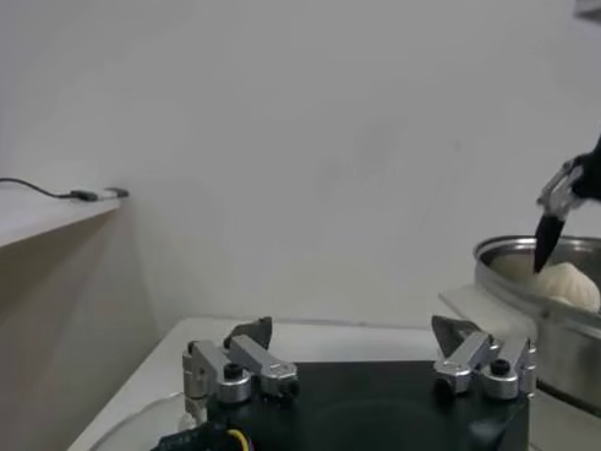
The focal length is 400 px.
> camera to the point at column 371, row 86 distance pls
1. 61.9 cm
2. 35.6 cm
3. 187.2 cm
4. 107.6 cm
1.
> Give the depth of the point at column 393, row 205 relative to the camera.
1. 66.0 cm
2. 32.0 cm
1.
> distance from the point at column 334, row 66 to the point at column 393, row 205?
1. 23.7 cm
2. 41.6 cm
1.
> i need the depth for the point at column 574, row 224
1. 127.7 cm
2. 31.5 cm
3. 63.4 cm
3.
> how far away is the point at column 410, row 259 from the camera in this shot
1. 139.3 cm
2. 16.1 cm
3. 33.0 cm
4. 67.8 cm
4.
